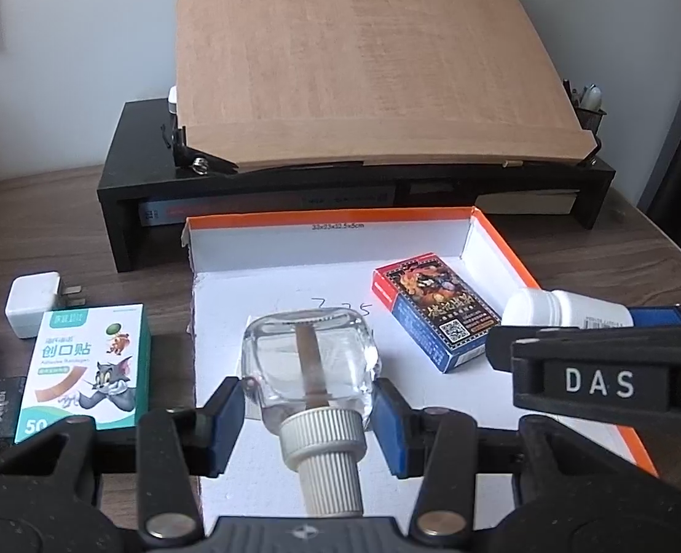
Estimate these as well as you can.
Compute the depth of the ribbed white cap at <326, 457> in camera coordinates.
[A] 22.9 centimetres
[B] 12.1 centimetres
[C] 6.3 centimetres
[D] 43.7 centimetres
[B]

Estimate the camera's range to the orange-rimmed white cardboard tray at <496, 265>.
[A] 20.9 centimetres
[B] 33.6 centimetres
[B]

The point at <303, 90> or the point at <619, 69>: which one is nearer the camera?
[A] the point at <303, 90>
[B] the point at <619, 69>
[A]

